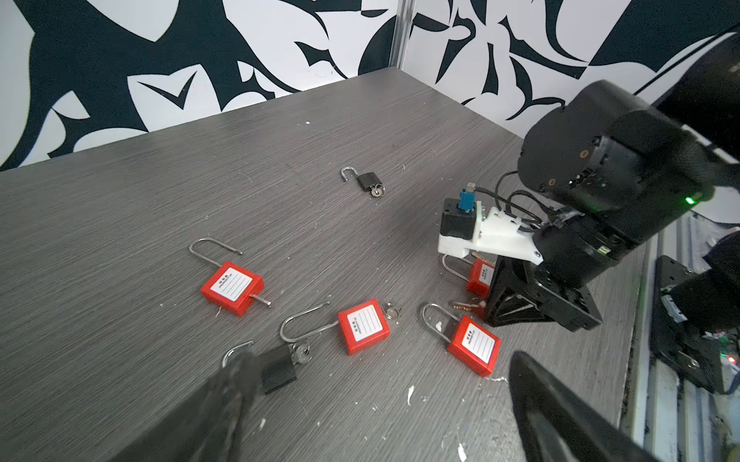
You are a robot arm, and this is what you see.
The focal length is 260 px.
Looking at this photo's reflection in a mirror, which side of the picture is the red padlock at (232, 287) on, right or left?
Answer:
Right.
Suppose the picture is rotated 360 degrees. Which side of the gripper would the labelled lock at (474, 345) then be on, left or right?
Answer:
Right.
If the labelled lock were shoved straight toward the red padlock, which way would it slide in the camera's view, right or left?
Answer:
Left.
